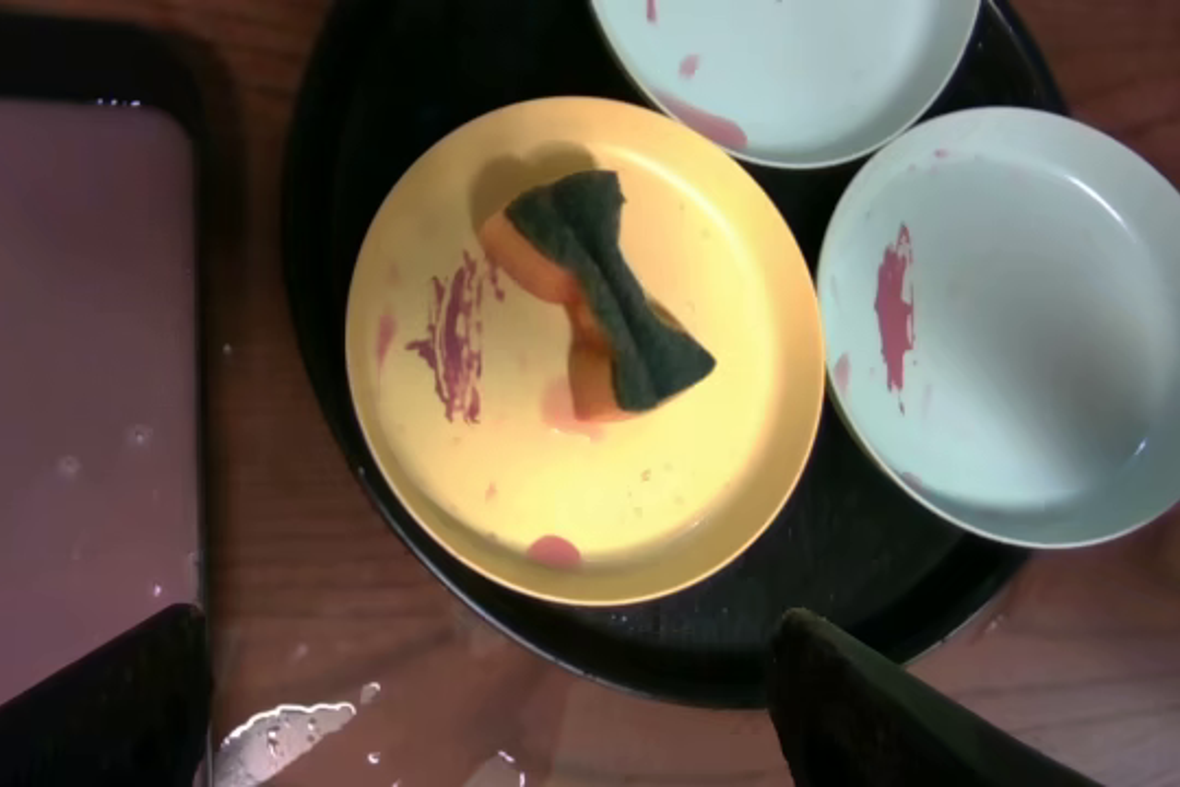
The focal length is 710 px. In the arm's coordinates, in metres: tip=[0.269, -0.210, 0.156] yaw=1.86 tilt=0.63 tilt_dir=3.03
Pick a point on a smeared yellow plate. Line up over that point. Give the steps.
Smeared yellow plate: pixel (661, 482)
Spot straight below the gripper: (363, 540)
Error right in the picture ≈ 0.112 m
Error up in the picture ≈ 0.021 m
Picture right, in the arm's axes = (cos(yaw), sin(yaw)) = (cos(1.86), sin(1.86)) = (-0.285, 0.958)
Picture up, in the arm's axes = (-sin(yaw), cos(yaw)) = (-0.958, -0.285)
Move = error right × picture right + error up × picture up = 0.112 × (-0.285, 0.958) + 0.021 × (-0.958, -0.285) = (-0.052, 0.101) m
Goal = tip + move = (0.269, -0.210) + (-0.052, 0.101) = (0.217, -0.109) m
Length of the move = √((-0.052)² + 0.101²) = 0.114 m
Lined up to begin with (within 0.02 m)? 0.114 ≥ 0.02, so no
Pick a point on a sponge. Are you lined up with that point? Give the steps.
Sponge: pixel (606, 289)
Spot straight below the gripper: (363, 540)
Error right in the picture ≈ 0.076 m
Error up in the picture ≈ 0.086 m
Picture right, in the arm's axes = (cos(yaw), sin(yaw)) = (cos(1.86), sin(1.86)) = (-0.285, 0.958)
Picture up, in the arm's axes = (-sin(yaw), cos(yaw)) = (-0.958, -0.285)
Move = error right × picture right + error up × picture up = 0.076 × (-0.285, 0.958) + 0.086 × (-0.958, -0.285) = (-0.104, 0.048) m
Goal = tip + move = (0.269, -0.210) + (-0.104, 0.048) = (0.165, -0.162) m
Length of the move = √((-0.104)² + 0.048²) = 0.115 m
Lined up (within 0.02 m)? 0.115 ≥ 0.02, so no
